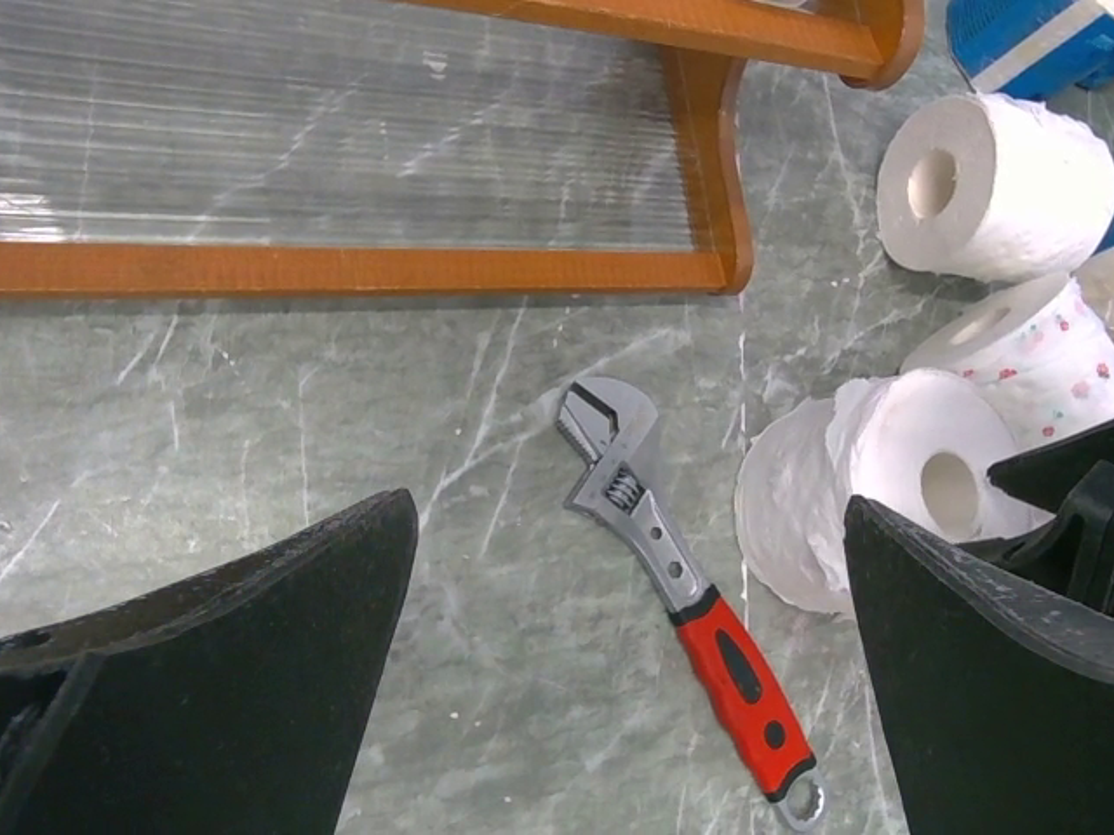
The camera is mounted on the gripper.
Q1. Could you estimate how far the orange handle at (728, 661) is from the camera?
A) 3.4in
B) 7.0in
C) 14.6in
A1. C

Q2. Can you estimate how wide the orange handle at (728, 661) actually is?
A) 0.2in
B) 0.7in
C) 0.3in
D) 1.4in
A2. D

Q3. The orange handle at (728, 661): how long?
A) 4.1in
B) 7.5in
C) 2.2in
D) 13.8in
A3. A

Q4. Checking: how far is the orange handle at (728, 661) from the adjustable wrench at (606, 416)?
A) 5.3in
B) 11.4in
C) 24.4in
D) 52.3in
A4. A

